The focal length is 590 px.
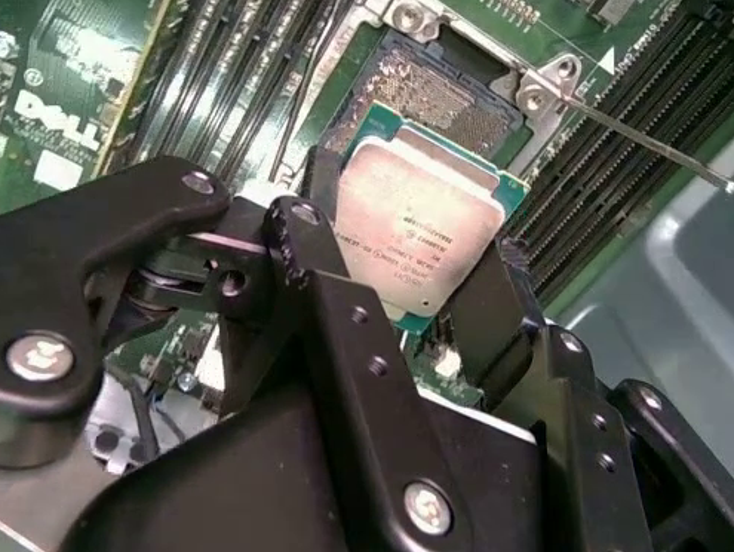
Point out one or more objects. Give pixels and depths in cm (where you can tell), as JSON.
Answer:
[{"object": "cpu", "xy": [414, 220], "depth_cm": 14.5}, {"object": "thin locking lever", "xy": [653, 146]}]

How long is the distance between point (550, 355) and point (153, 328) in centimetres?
7.5

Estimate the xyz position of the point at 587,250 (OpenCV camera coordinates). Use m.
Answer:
(0.080, -0.009, 0.211)

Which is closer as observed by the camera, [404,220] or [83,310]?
[83,310]

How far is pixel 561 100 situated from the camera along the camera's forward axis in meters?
0.178

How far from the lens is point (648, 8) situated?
168 millimetres

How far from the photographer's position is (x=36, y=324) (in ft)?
0.211

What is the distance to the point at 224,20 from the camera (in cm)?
16.6

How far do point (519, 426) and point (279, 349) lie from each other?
45mm

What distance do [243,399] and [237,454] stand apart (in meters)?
0.032

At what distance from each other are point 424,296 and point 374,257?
18mm

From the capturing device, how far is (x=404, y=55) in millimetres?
172

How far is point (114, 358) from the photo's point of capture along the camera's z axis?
0.787 ft

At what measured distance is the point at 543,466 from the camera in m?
0.090

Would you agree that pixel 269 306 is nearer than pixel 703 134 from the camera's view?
Yes

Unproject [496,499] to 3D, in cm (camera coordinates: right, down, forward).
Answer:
(1.7, 3.0, 7.9)

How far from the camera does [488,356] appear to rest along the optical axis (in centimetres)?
13.3

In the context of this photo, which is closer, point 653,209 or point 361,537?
point 361,537
